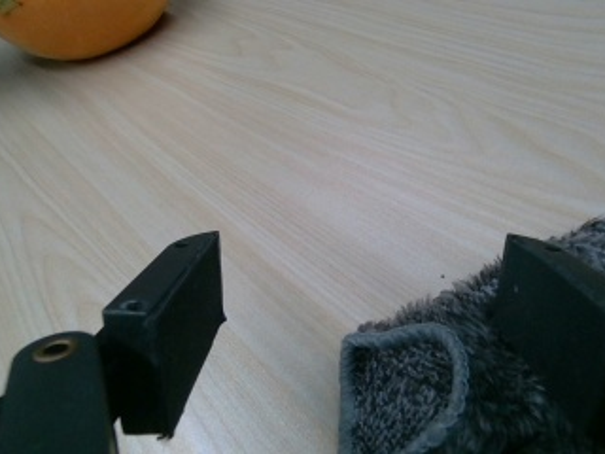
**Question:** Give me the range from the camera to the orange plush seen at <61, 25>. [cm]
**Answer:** 29.1

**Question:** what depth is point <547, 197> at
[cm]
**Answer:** 15.6

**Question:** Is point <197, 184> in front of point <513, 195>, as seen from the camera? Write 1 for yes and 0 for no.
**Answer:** 0

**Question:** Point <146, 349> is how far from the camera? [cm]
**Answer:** 6.5

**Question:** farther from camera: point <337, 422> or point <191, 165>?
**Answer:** point <191, 165>

